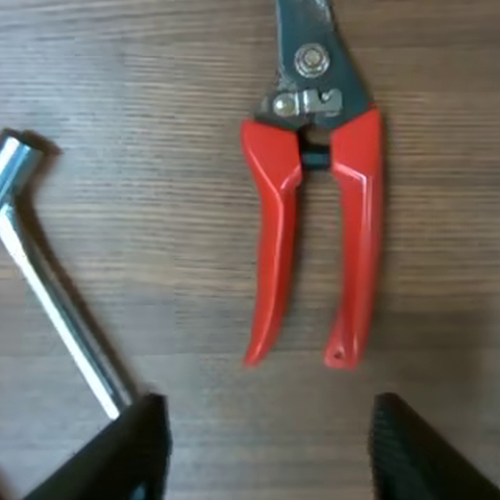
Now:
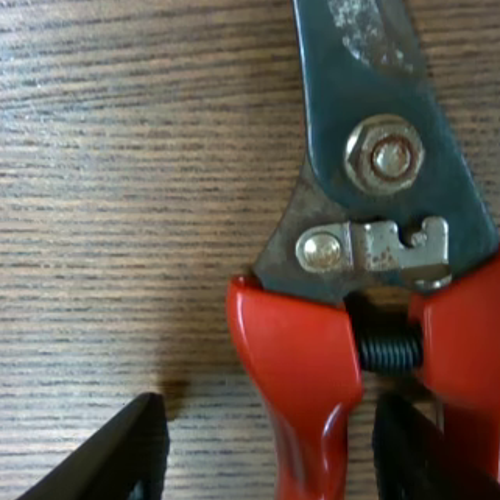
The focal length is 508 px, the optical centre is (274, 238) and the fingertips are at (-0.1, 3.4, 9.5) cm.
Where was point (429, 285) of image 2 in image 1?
[334, 120]
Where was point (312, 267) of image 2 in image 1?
[280, 112]
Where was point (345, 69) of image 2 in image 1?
[298, 22]
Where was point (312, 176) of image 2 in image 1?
[281, 71]
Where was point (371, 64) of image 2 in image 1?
[308, 19]
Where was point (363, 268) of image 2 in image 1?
[303, 112]
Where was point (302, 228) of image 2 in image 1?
[277, 94]
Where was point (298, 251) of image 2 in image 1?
[274, 105]
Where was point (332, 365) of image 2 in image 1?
[287, 157]
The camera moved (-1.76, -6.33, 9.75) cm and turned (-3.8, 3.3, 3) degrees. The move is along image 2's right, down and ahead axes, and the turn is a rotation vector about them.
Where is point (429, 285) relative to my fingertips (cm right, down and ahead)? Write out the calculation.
In image 1: (334, 120)
Lens distortion: small
Corrected for the turn = (334, 120) rotated by (3.8, -3.3, -3) degrees = (298, 82)
Parallax in y = 82 - 285 = -203 px
Pixels from centre = 82 - 238 = -156 px
Depth = (focal length * move down - pixels from centre * move ahead) / parallax = (508 * (-6.33) - (-156) * 9.75) / (-203) = (-3215.64 - (-1521)) / (-203) = -1694.64 / (-203) = 8.3 cm
Right of the camera = (x - centre x) * depth / focal length = (429 - 274) * 8.3 / 508 = 2.5 cm
Down from the camera = (y - centre y) * depth / focal length = (285 - 238) * 8.3 / 508 = 0.8 cm
From the fingertips = (right, down, depth) - fingertips = (2.5, 0.8, 8.3) - (-0.1, 3.4, 9.5) = (2.6, -2.6, -1.2) cm
Between the fingers? no
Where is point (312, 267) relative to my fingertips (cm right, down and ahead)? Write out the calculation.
In image 1: (280, 112)
Lens distortion: small
Corrected for the turn = (280, 112) rotated by (3.8, -3.3, -3) degrees = (243, 76)
Parallax in y = 76 - 267 = -191 px
Pixels from centre = 76 - 238 = -162 px
Depth = (focal length * move down - pixels from centre * move ahead) / parallax = (508 * (-6.33) - (-162) * 9.75) / (-191) = (-3215.64 - (-1579.5)) / (-191) = -1636.14 / (-191) = 8.6 cm
Right of the camera = (x - centre x) * depth / focal length = (312 - 274) * 8.6 / 508 = 0.6 cm
Down from the camera = (y - centre y) * depth / focal length = (267 - 238) * 8.6 / 508 = 0.5 cm
From the fingertips = (right, down, depth) - fingertips = (0.6, 0.5, 8.6) - (-0.1, 3.4, 9.5) = (0.7, -2.9, -0.9) cm
Between the fingers? no
